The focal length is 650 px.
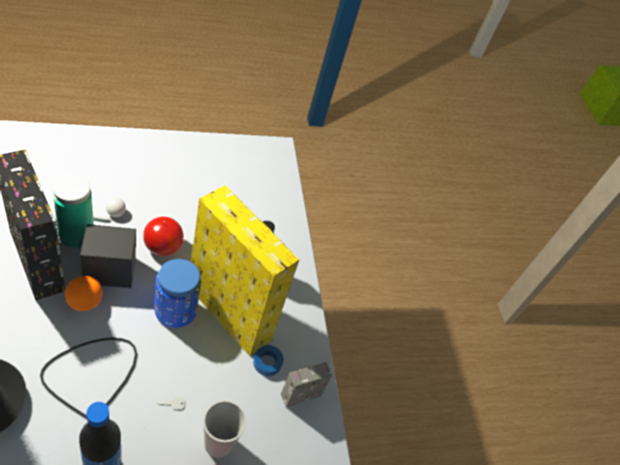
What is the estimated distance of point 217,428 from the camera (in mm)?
1144

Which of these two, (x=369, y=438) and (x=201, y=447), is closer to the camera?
(x=201, y=447)

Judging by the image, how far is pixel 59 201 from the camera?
1216mm

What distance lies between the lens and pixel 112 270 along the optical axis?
48.86 inches

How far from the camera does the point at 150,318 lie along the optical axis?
126.0 centimetres

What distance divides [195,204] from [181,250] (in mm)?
131

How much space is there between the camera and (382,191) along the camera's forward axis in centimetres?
281.0

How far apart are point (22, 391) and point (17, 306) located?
7.28 inches

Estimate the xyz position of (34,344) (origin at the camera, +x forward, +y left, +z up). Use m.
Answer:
(1.178, 0.499, -0.202)

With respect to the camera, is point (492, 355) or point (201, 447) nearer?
point (201, 447)

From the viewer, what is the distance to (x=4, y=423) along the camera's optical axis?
1.065 meters

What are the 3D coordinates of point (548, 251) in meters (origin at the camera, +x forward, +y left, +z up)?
(2.244, -0.824, -0.065)

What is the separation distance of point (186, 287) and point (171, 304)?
0.046 m

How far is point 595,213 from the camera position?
2.019 metres

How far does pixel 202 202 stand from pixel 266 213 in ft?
1.275

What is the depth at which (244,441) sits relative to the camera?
3.776 feet

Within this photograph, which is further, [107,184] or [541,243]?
[541,243]

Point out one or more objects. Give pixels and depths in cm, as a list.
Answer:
- jar (73, 208): 122.0 cm
- box (305, 384): 114.7 cm
